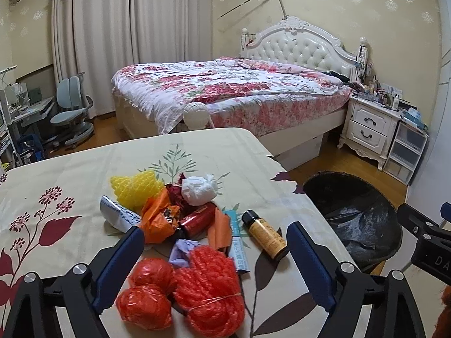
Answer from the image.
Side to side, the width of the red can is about 2.5 cm.
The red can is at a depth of 23.0 cm.
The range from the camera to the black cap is 23.8 cm.
